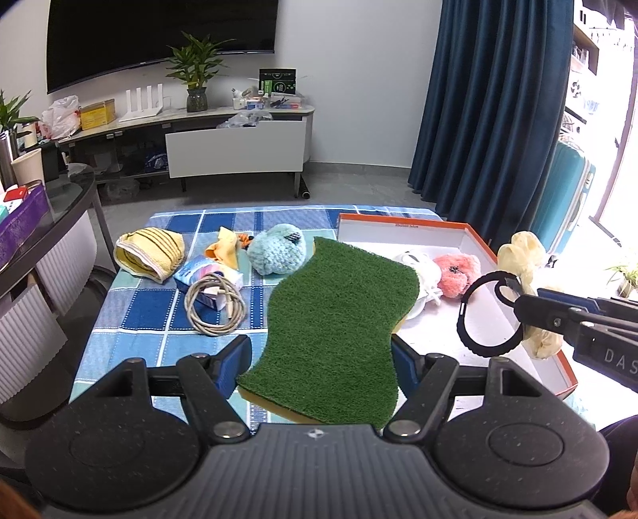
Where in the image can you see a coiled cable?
(215, 308)

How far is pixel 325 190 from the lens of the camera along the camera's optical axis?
148.8 centimetres

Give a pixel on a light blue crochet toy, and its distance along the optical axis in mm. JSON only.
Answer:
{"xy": [277, 252], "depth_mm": 349}

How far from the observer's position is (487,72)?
35.72 inches

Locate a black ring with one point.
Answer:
(491,315)

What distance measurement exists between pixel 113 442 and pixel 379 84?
1.72 meters

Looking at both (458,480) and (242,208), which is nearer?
(458,480)

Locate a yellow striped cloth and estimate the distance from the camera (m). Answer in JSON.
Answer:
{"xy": [150, 252], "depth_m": 0.325}

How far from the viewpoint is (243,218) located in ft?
1.60

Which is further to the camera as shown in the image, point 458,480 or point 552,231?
point 552,231

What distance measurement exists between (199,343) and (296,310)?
0.19m

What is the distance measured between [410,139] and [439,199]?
0.48 m

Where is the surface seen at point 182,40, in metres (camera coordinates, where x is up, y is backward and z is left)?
(1.088, -0.974, 0.643)

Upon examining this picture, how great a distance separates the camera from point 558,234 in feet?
3.31

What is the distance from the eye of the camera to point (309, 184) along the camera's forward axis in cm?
152.2

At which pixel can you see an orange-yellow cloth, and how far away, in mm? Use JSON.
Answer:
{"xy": [225, 252], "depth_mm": 372}

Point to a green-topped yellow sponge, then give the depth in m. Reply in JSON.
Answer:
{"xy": [339, 331], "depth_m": 0.129}

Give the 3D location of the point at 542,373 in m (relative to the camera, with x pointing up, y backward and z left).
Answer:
(-0.118, -0.257, -0.259)

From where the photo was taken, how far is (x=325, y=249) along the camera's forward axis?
16.2cm

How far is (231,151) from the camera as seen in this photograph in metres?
1.10

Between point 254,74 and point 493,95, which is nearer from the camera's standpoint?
point 493,95

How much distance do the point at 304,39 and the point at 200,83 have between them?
57.0cm

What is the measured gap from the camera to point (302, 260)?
1.217 feet
